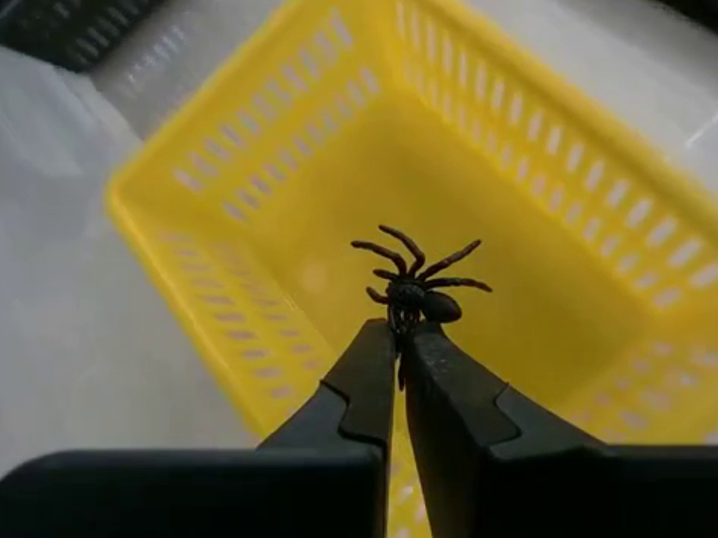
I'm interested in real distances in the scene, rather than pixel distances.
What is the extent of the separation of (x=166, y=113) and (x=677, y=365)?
0.220 meters

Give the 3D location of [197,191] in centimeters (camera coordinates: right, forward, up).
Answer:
(-5.5, 17.0, 2.7)

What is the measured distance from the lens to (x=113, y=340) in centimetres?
21.1

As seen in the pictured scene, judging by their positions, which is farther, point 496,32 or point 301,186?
point 301,186

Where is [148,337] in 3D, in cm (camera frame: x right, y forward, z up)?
(-8.7, 20.6, -2.9)

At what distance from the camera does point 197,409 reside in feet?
0.632

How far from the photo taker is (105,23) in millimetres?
224

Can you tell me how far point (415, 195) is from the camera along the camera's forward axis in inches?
7.11

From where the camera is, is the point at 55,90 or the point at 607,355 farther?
the point at 55,90

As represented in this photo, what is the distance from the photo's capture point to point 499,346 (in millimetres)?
161

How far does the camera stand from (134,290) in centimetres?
21.3

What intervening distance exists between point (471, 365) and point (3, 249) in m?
0.250

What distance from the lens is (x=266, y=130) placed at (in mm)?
170

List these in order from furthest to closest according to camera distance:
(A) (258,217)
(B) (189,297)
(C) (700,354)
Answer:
(A) (258,217) > (B) (189,297) > (C) (700,354)

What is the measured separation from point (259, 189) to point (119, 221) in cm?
5.2

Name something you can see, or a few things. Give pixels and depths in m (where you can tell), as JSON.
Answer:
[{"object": "black spider", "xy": [413, 284]}, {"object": "yellow basket", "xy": [609, 301], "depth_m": 0.152}]

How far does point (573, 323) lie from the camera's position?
15.6cm

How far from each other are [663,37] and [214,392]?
0.680ft
